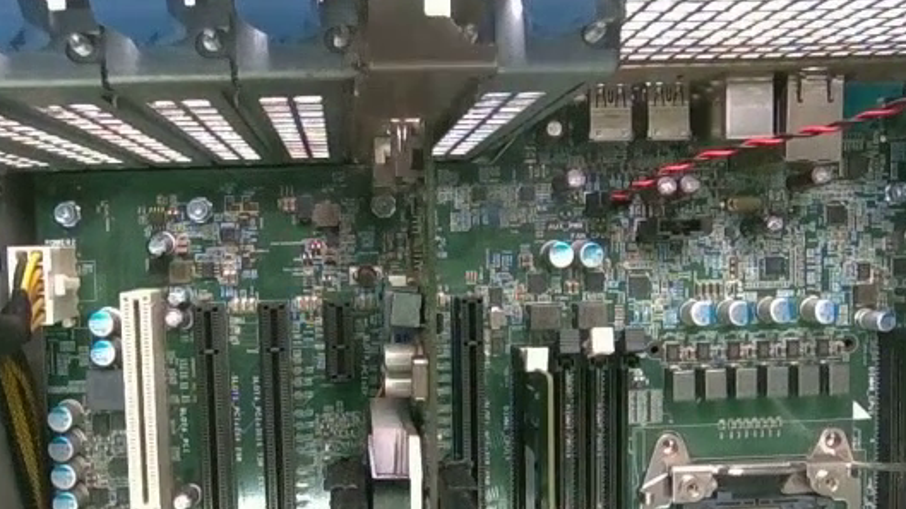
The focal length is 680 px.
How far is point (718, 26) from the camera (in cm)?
15.0
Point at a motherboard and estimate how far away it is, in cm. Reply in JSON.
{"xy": [655, 324], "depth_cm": 22.1}
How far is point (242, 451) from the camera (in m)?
0.22
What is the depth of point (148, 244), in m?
0.20
